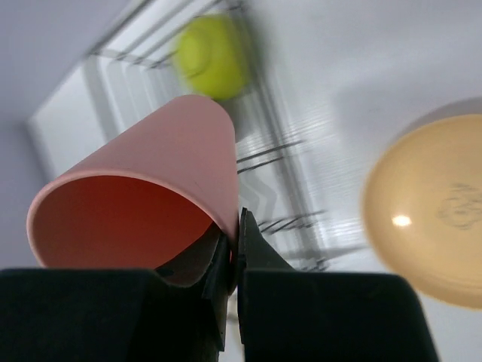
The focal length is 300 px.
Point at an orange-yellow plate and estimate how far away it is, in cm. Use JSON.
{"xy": [422, 203], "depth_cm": 33.1}
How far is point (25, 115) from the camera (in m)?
0.822
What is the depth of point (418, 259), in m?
0.343
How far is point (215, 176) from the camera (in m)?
0.128
